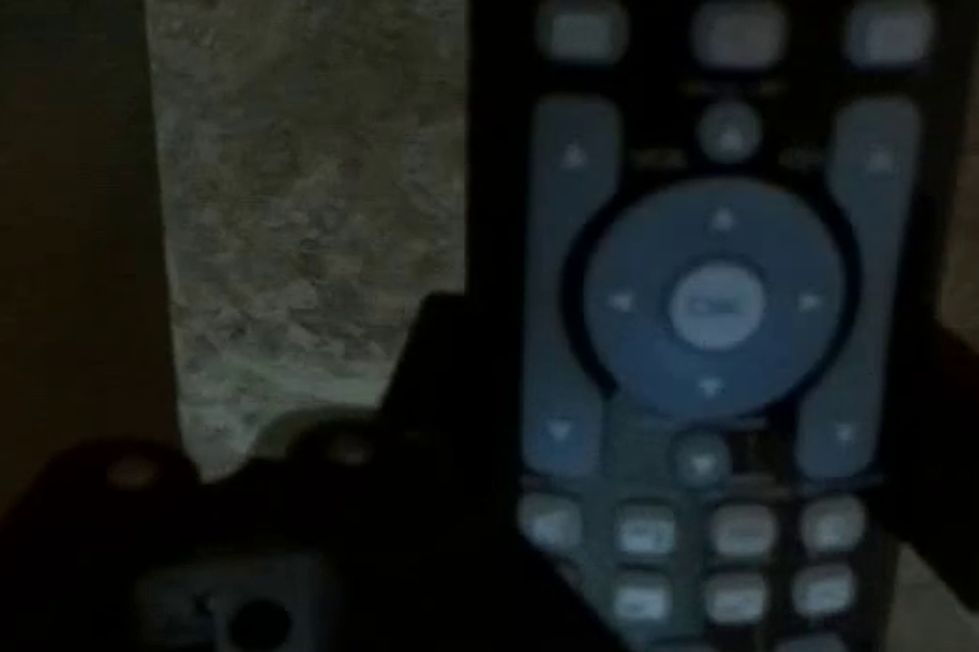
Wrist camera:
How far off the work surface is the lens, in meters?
0.379 m
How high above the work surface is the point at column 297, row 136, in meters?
0.000 m
